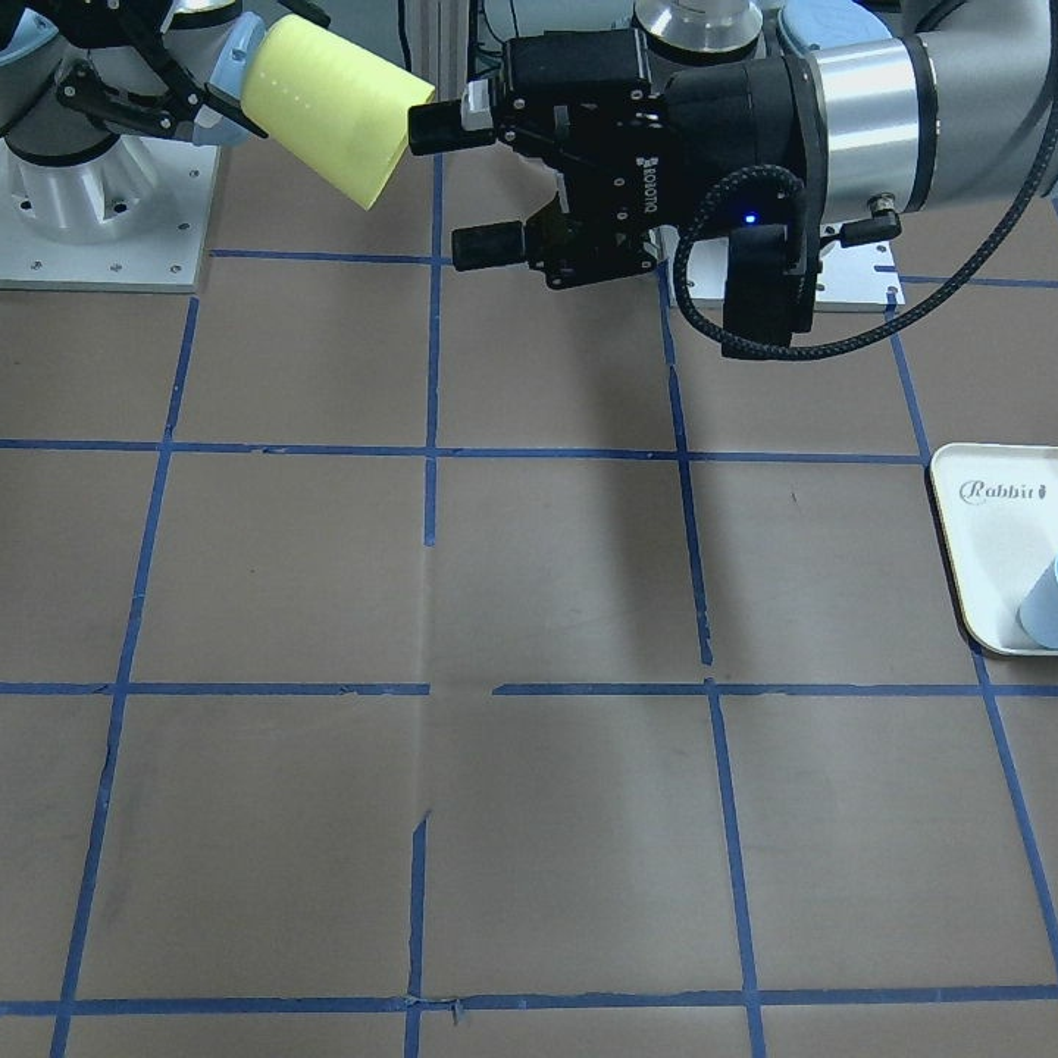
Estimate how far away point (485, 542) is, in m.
0.925
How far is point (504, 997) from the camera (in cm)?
73.7
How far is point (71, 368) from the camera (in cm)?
99.6
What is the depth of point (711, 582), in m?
0.911
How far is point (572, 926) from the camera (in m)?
0.763
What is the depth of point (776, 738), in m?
0.842
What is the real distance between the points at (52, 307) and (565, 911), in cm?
76.9
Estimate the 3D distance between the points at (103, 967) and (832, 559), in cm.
68.3
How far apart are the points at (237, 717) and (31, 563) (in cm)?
24.2
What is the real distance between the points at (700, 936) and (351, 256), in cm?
74.7
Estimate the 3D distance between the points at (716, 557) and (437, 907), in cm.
39.0
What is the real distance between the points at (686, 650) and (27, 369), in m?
0.682
